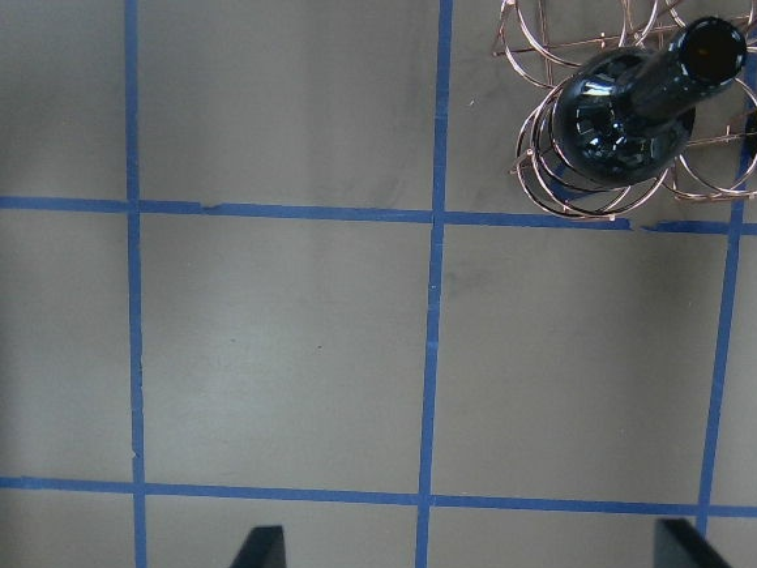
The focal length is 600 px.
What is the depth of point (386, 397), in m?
0.505
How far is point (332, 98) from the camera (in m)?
0.470
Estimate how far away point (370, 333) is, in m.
0.497
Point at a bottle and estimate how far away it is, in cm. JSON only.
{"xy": [621, 114], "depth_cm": 29.2}
